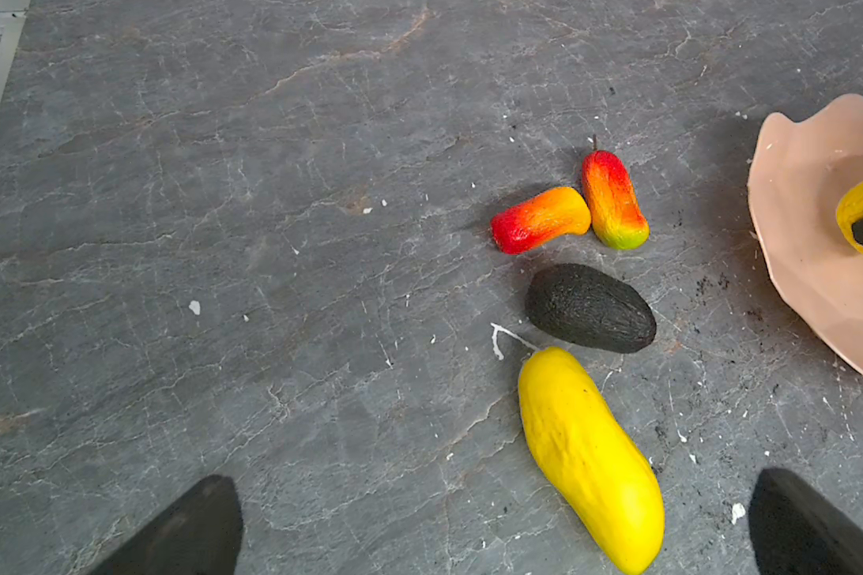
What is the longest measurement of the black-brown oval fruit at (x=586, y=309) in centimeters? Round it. 9
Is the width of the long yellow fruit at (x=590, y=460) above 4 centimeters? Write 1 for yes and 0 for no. 1
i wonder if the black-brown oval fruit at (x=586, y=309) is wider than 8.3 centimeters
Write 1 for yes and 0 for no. 0
